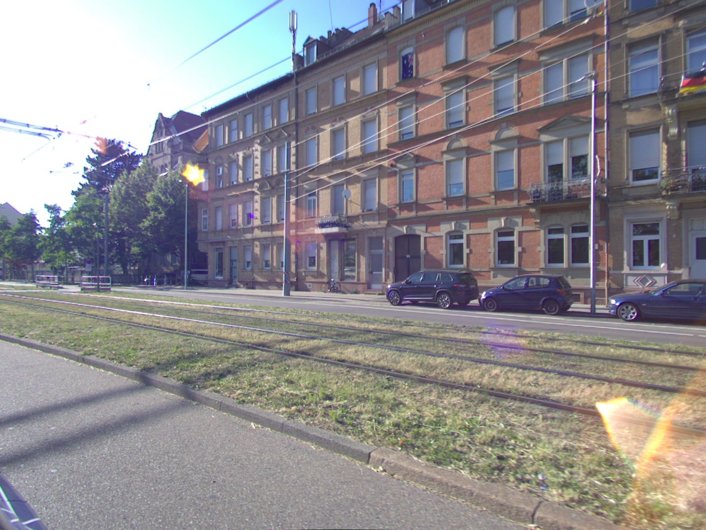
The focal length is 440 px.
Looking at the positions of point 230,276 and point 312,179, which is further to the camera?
point 230,276

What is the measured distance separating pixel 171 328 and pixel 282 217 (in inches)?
947

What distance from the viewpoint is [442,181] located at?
24790 mm

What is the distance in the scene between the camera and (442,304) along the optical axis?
1969 cm

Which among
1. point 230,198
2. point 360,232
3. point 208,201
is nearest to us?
point 360,232

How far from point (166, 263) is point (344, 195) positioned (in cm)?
4466

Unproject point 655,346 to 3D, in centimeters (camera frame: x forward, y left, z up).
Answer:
(854, -577, -151)

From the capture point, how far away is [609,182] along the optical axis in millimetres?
19431

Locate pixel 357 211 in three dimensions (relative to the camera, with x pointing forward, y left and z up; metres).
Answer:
(28.88, -0.29, 3.41)

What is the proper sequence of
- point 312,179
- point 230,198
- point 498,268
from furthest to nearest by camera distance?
point 230,198, point 312,179, point 498,268

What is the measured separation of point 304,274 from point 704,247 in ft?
74.5

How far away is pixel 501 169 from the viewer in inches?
897

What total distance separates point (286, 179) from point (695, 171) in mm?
20763

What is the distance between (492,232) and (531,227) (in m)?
1.99

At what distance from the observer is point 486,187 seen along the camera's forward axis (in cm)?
2311

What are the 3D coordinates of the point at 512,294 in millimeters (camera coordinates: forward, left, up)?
(17680, -6356, -1160)

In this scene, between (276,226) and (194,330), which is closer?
(194,330)

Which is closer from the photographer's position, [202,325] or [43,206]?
[202,325]

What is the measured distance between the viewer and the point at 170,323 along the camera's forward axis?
11537 millimetres

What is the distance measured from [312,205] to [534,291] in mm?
18754

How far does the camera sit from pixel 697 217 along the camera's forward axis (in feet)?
57.4

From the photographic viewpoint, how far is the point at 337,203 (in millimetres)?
30384

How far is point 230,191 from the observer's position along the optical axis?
38.7 metres
